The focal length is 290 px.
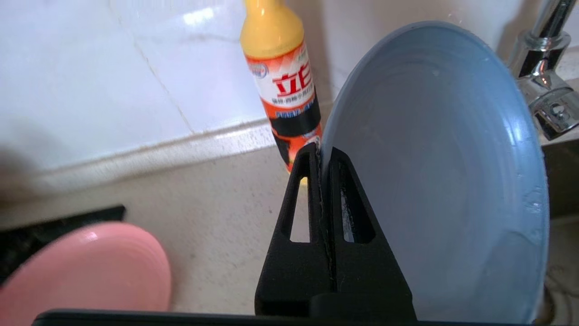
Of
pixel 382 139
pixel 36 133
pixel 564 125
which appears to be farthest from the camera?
pixel 36 133

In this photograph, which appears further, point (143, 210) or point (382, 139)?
point (143, 210)

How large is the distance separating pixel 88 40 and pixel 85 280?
0.918ft

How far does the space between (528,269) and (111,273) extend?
40.4 cm

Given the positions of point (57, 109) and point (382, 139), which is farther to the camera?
point (57, 109)

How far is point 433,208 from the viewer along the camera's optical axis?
0.19 meters

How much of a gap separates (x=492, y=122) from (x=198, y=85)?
0.31m

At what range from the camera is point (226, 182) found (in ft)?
1.31

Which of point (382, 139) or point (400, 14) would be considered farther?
point (400, 14)

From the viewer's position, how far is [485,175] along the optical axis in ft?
0.67

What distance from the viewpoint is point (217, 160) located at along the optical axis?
439 mm

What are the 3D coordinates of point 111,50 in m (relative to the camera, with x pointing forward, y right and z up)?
(0.332, -0.202, 0.131)

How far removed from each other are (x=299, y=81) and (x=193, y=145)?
216mm

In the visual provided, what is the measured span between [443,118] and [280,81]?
0.495ft

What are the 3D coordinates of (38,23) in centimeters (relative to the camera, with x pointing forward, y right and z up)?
(31.1, -26.7, 15.0)

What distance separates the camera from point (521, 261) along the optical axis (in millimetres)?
185

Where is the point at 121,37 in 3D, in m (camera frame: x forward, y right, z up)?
(0.322, -0.186, 0.140)

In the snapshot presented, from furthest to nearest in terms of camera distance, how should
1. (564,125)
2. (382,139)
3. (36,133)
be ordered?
(36,133), (564,125), (382,139)

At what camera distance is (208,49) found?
33.8cm

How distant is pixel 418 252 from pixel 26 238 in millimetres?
526

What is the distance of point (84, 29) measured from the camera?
0.32 m

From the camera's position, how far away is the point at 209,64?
0.35m

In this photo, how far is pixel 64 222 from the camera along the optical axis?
1.403 ft
